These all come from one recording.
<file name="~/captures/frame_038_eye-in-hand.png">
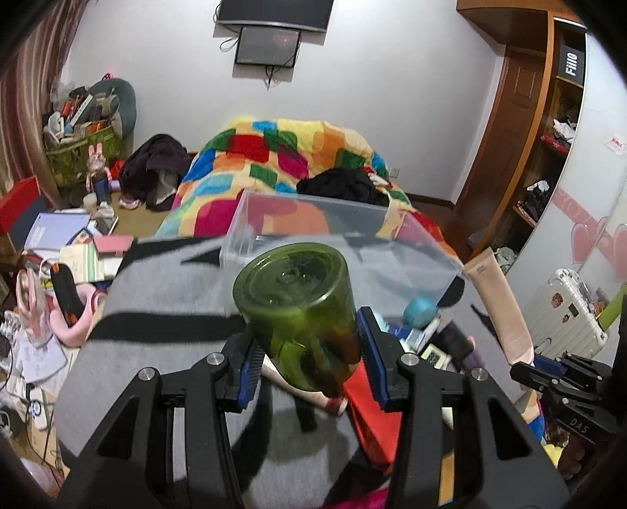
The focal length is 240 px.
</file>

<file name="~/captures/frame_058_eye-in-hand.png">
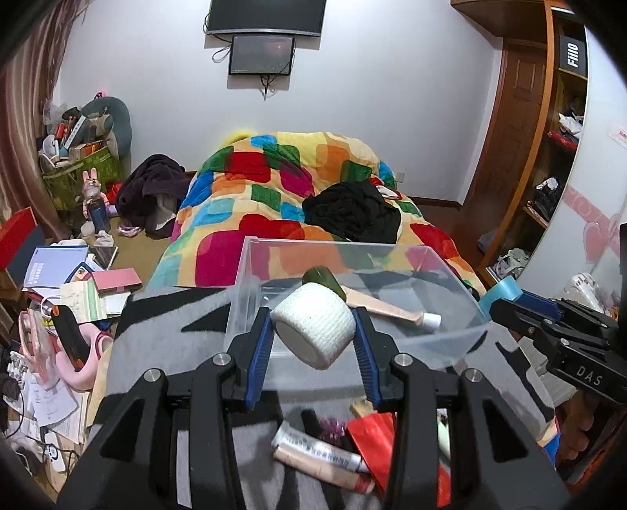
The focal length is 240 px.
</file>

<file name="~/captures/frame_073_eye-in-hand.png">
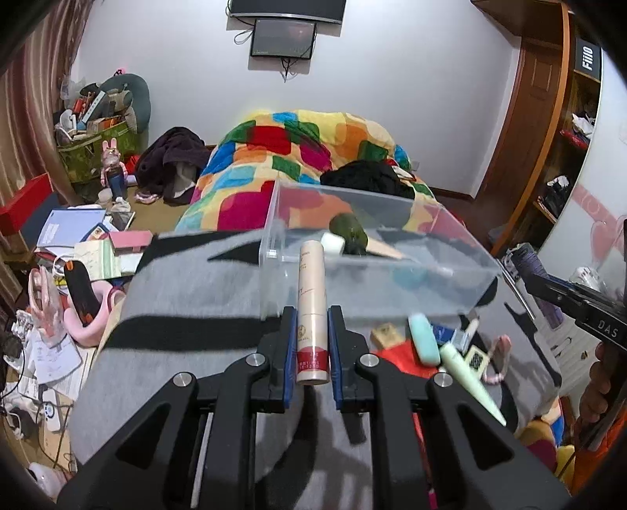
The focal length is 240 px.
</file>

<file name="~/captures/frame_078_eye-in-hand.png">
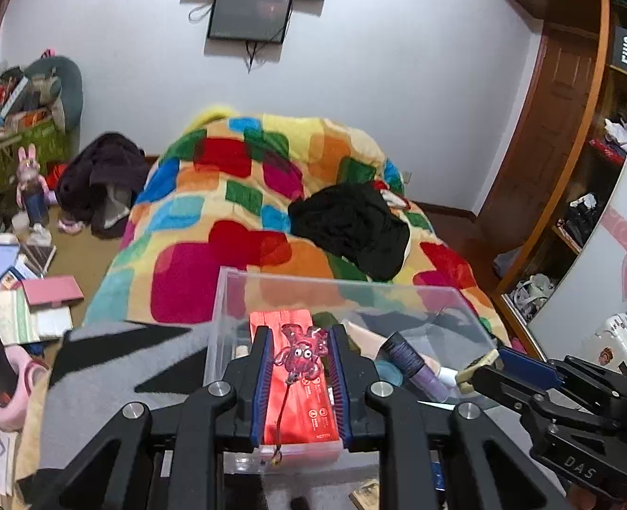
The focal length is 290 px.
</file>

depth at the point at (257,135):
782 mm.
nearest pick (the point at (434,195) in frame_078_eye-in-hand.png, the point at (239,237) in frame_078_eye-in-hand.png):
The point at (239,237) in frame_078_eye-in-hand.png.
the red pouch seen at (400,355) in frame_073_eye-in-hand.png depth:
183 mm.
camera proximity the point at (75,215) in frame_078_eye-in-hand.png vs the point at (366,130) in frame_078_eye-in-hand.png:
The point at (75,215) in frame_078_eye-in-hand.png.
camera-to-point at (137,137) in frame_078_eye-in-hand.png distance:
1370 mm.
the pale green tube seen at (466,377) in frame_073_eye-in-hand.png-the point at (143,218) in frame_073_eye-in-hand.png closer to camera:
The pale green tube seen at (466,377) in frame_073_eye-in-hand.png.
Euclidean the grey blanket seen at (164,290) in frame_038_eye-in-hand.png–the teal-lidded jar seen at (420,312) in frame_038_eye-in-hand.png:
283 mm.
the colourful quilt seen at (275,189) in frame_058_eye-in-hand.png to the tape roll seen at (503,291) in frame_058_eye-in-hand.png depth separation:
621 mm.
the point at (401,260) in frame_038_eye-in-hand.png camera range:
371 mm.
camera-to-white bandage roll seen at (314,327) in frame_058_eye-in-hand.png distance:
93 mm.
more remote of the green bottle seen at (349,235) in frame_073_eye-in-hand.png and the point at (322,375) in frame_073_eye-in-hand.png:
The green bottle seen at (349,235) in frame_073_eye-in-hand.png.
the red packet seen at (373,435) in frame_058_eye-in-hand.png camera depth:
152 mm.
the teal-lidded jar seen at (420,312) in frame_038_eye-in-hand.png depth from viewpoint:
240 mm.
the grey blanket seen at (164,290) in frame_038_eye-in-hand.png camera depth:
228 mm.
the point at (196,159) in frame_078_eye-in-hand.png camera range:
683 mm.
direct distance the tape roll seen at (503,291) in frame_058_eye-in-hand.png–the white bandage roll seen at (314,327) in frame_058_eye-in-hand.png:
150 mm.
